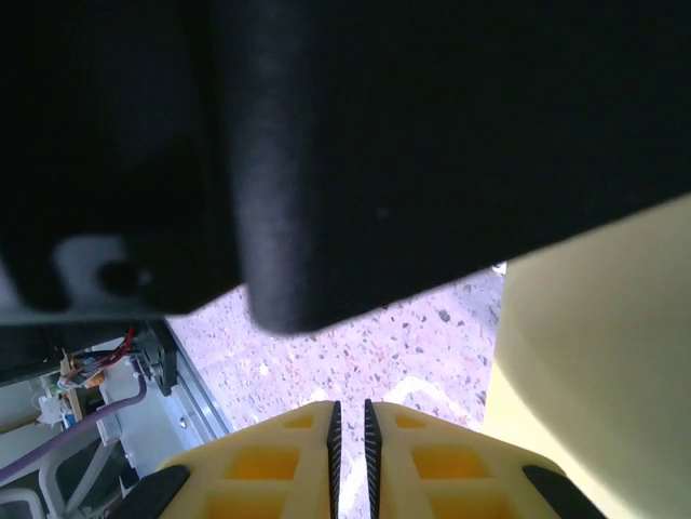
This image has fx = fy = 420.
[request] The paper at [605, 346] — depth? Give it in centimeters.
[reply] Approx. 8.6 centimeters.
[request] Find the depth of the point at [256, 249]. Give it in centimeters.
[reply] Approx. 2.5 centimeters.
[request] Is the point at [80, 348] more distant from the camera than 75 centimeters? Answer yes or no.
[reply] No.
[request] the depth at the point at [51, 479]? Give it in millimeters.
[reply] Approx. 1280 millimeters.
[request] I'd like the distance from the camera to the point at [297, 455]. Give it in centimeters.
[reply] Approx. 6.6 centimeters.
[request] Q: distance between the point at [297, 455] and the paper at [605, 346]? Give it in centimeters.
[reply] Approx. 6.5 centimeters.
